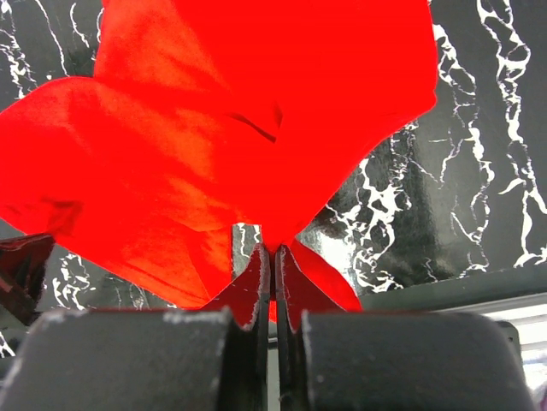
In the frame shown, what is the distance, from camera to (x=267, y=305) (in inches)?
3.28

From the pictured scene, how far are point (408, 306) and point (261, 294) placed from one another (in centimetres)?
29.8

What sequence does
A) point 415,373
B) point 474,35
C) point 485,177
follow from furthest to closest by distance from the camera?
point 485,177 → point 474,35 → point 415,373

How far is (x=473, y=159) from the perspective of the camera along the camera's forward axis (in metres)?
0.31

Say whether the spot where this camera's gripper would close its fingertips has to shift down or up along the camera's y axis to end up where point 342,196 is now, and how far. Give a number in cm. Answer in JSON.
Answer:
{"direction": "up", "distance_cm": 3.2}

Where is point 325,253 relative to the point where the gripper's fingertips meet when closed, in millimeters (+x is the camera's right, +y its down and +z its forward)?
(51, 25, 190)

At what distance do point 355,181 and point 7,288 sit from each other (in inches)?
11.94

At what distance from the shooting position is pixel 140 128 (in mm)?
305

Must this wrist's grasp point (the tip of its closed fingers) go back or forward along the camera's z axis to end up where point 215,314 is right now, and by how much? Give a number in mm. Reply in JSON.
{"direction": "back", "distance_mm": 114}

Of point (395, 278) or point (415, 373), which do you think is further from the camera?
point (395, 278)

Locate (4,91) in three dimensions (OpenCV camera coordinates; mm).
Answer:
(-278, -120, 339)

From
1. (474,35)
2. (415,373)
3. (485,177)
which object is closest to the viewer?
(415,373)

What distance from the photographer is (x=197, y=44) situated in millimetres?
283

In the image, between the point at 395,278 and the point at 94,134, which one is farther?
the point at 395,278

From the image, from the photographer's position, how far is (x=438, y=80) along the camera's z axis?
0.974ft

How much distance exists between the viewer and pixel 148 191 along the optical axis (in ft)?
1.06

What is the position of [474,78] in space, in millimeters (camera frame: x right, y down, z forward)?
(175, -116, 294)

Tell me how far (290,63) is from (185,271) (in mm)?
229

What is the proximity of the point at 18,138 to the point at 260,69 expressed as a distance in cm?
24.3

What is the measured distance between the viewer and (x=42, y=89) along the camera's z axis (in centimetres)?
30.5

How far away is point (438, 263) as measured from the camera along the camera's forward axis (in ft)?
1.08

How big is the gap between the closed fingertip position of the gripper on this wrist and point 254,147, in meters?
0.18

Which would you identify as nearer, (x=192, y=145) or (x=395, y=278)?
(x=192, y=145)

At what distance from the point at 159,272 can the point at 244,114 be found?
0.19 m

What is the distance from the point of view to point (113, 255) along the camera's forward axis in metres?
0.36

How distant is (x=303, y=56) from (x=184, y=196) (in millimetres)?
166

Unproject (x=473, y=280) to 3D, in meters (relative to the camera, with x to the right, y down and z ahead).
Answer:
(0.195, 0.071, 0.331)
